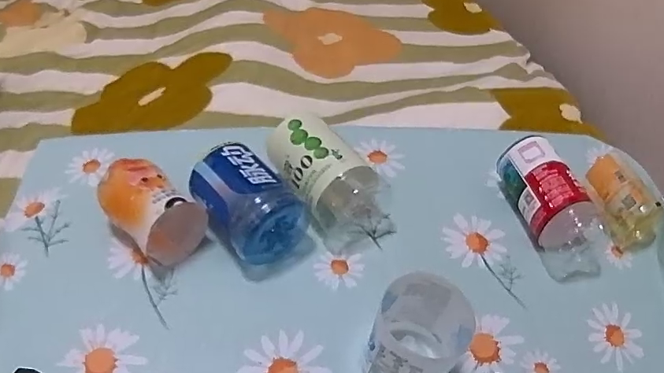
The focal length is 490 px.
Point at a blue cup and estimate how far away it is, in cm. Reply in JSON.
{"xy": [254, 212], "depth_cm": 35.2}
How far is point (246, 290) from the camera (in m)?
0.38
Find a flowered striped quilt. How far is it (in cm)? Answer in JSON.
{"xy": [187, 54], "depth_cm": 91.6}
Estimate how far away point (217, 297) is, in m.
0.37
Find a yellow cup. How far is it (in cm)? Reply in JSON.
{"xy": [624, 200], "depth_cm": 37.3}
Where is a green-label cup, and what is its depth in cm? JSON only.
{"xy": [332, 184], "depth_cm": 37.3}
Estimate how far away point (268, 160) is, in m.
0.47
